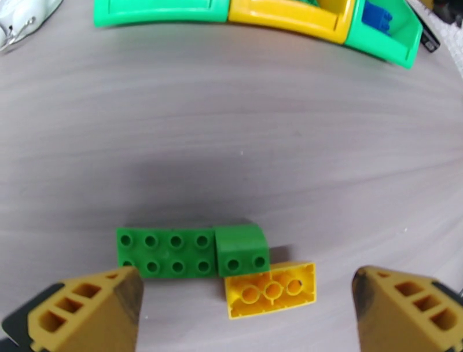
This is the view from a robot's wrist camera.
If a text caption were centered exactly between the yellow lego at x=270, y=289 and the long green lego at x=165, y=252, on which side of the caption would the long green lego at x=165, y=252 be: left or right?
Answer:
left
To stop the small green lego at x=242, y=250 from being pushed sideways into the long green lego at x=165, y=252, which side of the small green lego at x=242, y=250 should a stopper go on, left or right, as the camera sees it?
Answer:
left
